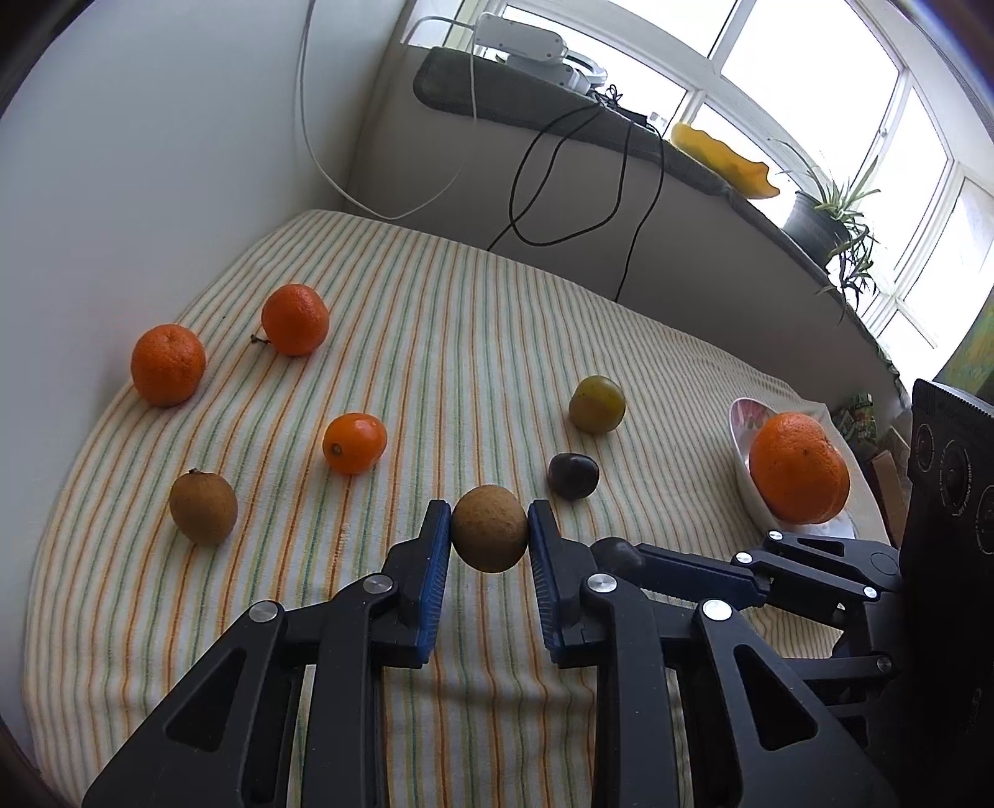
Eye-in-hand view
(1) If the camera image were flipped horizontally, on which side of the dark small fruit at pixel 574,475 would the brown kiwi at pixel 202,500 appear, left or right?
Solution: right
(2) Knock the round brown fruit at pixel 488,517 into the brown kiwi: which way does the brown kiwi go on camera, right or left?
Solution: left
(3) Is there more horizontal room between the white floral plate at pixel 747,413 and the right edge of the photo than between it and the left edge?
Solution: no
